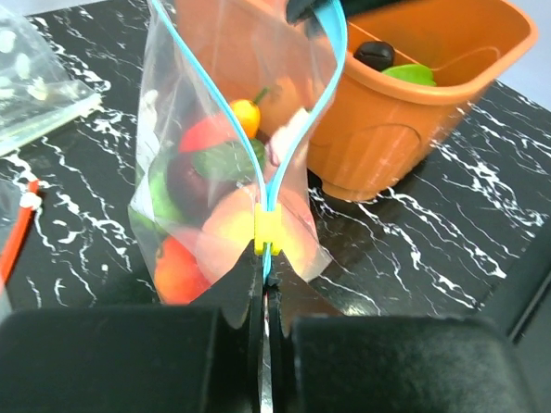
From where the camera stands, is the surface at x=533, y=116 or the yellow slider seen at x=268, y=230 closer? The yellow slider seen at x=268, y=230
From where the camera stands, is the surface at x=398, y=17 or the surface at x=378, y=224 closer? The surface at x=378, y=224
From where the camera stands, is the surface at x=97, y=212 or the surface at x=147, y=28 closer? The surface at x=97, y=212
From where the camera stands, is the surface at x=498, y=212 or the surface at x=163, y=364 closer? The surface at x=163, y=364
Tell me the distance between the yellow slider seen at x=268, y=230 and the surface at x=398, y=17. 51.3 cm
The surface at x=147, y=28 and the surface at x=533, y=116: distance? 63.9 cm
